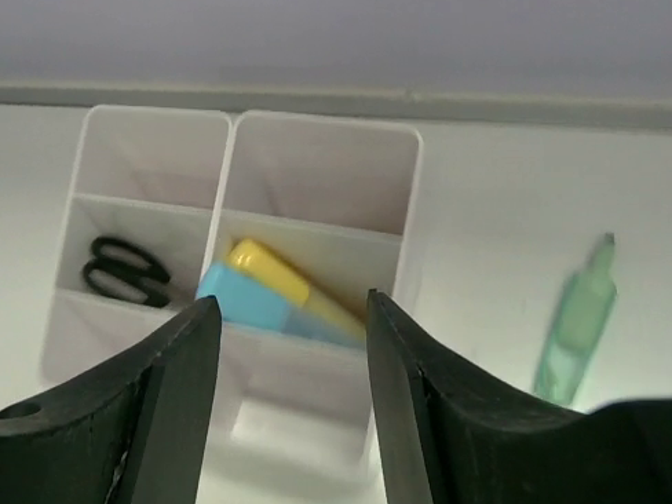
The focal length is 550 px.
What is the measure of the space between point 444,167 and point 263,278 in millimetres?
189

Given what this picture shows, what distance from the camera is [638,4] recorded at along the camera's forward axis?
345 mm

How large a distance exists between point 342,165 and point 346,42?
0.184m

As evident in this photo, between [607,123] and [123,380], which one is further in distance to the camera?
[607,123]

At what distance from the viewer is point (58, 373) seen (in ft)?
0.997

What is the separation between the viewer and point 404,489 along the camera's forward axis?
94 millimetres

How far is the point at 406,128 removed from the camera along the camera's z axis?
25.1 centimetres

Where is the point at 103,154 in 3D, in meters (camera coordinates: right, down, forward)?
(-0.137, -0.057, 0.314)

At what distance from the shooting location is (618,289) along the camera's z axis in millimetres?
334

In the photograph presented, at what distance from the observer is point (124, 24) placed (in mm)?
456

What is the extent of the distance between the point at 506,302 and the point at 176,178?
8.62 inches

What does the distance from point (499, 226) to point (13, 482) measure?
353 mm

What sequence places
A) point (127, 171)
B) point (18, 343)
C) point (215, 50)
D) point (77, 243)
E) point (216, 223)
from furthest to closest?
point (215, 50), point (18, 343), point (127, 171), point (77, 243), point (216, 223)

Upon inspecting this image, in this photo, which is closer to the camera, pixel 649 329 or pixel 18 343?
pixel 649 329

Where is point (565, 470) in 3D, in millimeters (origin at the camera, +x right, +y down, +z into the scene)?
(17, 16, 42)

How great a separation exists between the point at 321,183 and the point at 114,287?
132mm

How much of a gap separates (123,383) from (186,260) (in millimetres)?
248

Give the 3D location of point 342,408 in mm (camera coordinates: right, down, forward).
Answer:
(3, 89, 312)

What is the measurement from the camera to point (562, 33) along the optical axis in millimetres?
375

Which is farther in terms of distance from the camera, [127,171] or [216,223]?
[127,171]

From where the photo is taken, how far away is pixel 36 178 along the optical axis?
476mm

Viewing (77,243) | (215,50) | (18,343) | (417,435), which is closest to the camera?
(417,435)

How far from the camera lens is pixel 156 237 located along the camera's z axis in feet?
1.022
